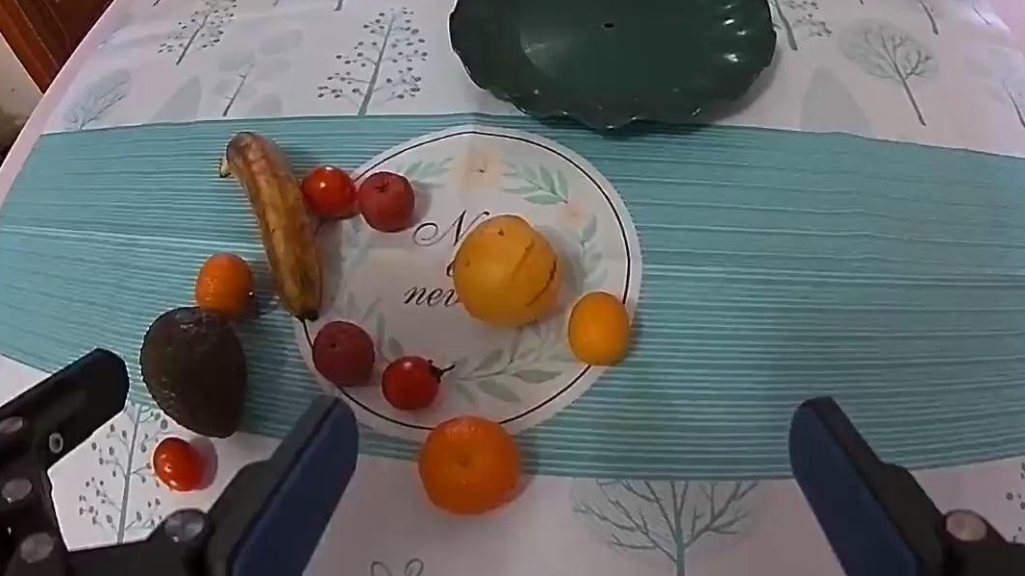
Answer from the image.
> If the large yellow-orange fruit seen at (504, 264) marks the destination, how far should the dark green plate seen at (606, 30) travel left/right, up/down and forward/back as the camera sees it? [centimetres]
6 centimeters left, then 17 centimeters down, then 15 centimeters back
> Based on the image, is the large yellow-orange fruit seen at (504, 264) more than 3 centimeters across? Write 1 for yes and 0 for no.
1
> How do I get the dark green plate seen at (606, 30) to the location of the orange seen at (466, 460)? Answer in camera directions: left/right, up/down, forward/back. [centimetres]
7 centimeters left, then 25 centimeters down, then 19 centimeters back
